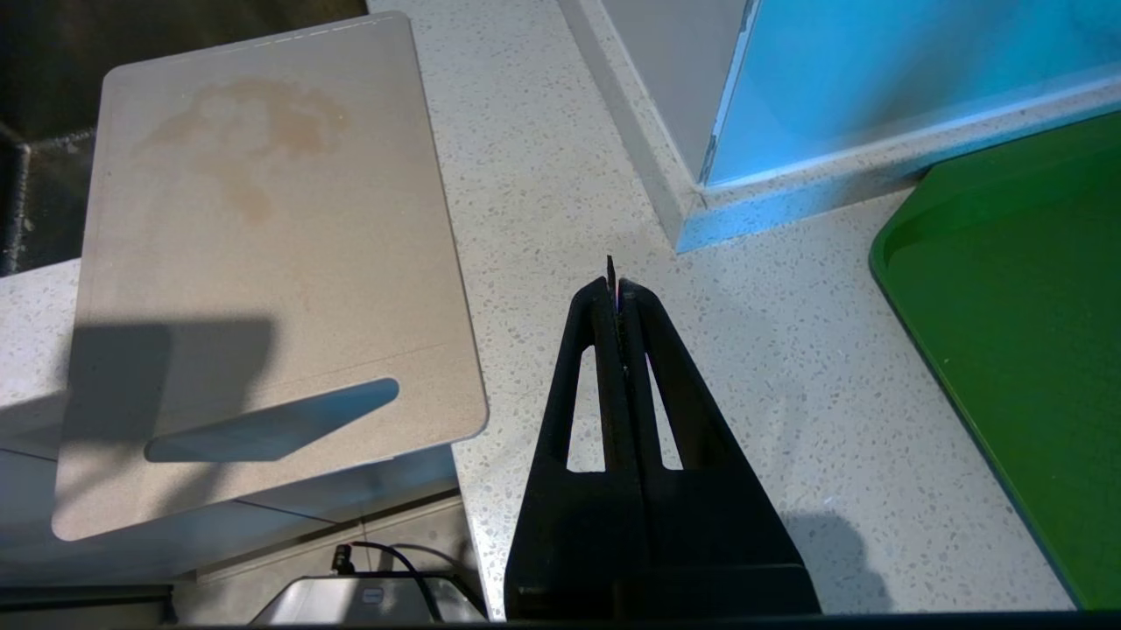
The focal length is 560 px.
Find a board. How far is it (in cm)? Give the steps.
Location: (264, 263)
Endpoints: (77, 307), (451, 230)
Size in pixels = sqrt((451 - 77)^2 + (307 - 230)^2) = 382 px
Real size: about 25.8 cm
Distance from the camera = focal length * real size / size in pixels = 560 * 25.8 / 382 = 37.8 cm
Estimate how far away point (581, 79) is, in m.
0.447
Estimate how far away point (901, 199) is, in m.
0.388
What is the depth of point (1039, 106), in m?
0.363
